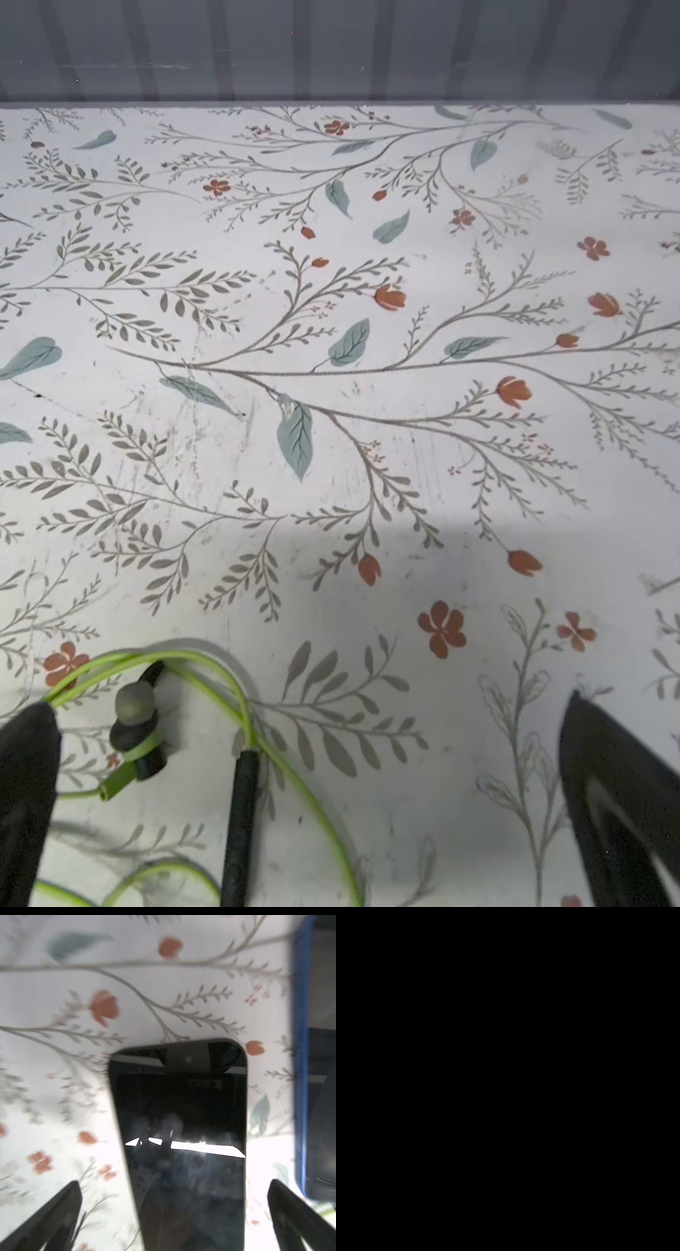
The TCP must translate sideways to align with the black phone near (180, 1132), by 0.5 cm right.
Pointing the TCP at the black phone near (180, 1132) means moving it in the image up.
